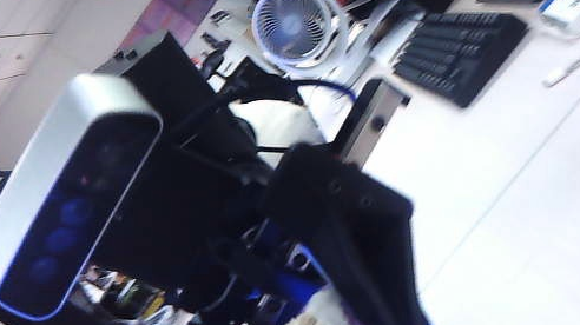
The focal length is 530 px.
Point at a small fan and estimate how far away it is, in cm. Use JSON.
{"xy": [300, 27], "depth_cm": 139.0}
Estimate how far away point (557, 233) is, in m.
0.427
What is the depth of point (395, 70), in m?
1.009
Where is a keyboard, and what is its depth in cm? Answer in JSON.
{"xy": [454, 52], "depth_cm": 78.3}
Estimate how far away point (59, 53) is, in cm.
549.2
